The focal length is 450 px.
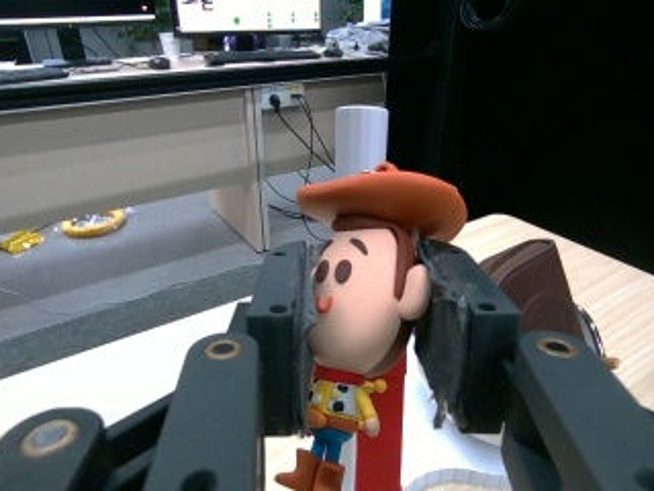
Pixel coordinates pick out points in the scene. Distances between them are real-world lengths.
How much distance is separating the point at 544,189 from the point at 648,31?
0.407 meters

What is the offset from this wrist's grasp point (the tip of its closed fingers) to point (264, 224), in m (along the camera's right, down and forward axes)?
(-0.267, -0.096, 1.717)

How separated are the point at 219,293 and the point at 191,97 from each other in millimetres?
695

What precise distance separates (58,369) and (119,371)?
59mm

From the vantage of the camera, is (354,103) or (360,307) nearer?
(360,307)

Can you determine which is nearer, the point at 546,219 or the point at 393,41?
the point at 546,219

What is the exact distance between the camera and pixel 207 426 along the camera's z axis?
0.179 ft

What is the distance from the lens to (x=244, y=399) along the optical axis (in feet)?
0.194

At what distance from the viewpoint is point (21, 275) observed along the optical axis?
1.725 m

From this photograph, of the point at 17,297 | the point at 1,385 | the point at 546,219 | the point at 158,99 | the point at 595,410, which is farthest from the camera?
the point at 17,297

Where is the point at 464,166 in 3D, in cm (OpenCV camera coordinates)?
(43.3, -24.7, 139.4)

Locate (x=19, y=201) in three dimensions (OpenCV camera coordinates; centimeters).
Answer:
(-93.5, -13.3, 133.7)

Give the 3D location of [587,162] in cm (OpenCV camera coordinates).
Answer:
(62.1, -19.7, 105.2)

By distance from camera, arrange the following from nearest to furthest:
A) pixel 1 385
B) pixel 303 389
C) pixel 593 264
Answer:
pixel 303 389 < pixel 1 385 < pixel 593 264

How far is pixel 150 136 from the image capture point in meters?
1.445

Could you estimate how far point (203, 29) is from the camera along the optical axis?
1735 mm

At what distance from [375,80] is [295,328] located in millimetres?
1821

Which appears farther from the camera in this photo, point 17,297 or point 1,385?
point 17,297

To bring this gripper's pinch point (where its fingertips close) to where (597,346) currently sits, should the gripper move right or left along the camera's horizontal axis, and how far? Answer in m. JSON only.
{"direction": "right", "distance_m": 0.187}

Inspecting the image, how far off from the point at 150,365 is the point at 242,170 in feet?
4.353

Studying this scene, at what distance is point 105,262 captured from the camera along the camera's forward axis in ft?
5.958

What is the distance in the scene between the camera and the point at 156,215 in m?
2.216

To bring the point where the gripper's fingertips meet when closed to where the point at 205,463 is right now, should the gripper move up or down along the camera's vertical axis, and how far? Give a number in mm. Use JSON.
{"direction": "down", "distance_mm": 17}

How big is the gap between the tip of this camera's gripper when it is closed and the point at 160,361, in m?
0.361

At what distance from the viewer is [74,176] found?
54.50 inches

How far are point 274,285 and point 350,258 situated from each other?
0.059 feet

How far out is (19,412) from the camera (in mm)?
365
